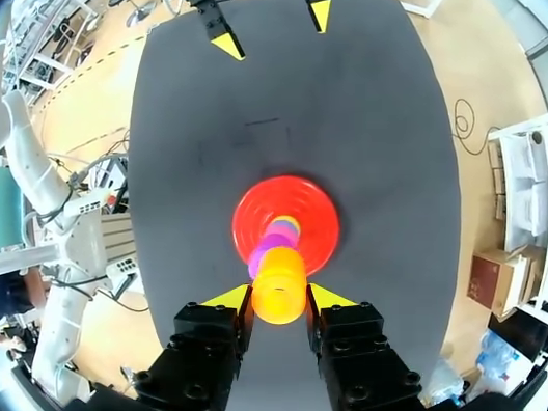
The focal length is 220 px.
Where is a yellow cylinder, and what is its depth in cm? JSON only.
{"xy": [279, 284], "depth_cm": 10.5}
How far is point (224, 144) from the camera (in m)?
0.359
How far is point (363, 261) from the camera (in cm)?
35.4
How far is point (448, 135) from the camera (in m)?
0.323
